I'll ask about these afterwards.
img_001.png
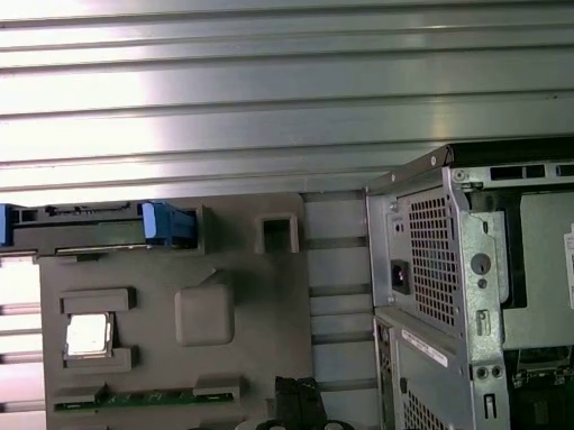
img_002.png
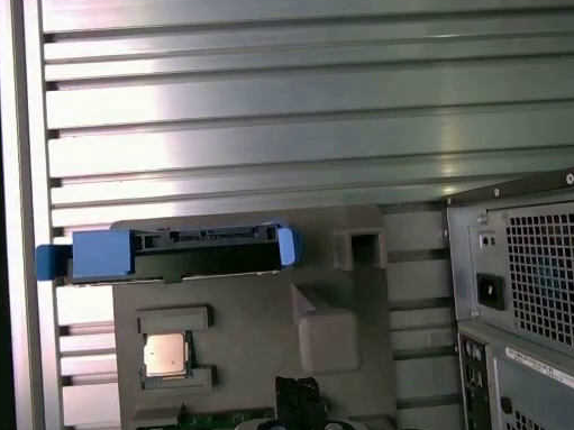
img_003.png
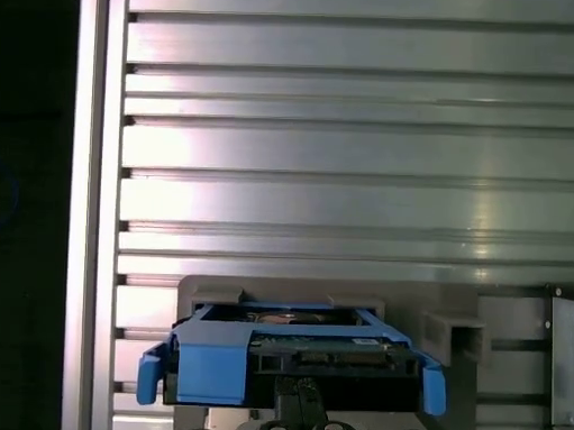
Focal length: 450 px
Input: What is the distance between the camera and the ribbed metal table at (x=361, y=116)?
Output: It's 33.3 cm away.
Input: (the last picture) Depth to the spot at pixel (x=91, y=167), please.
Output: The spot at pixel (x=91, y=167) sits about 32.6 cm away.
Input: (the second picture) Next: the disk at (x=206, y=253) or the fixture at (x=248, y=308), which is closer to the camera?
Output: The disk is in front.
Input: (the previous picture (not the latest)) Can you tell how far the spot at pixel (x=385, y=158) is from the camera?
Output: The depth is 36.8 cm.
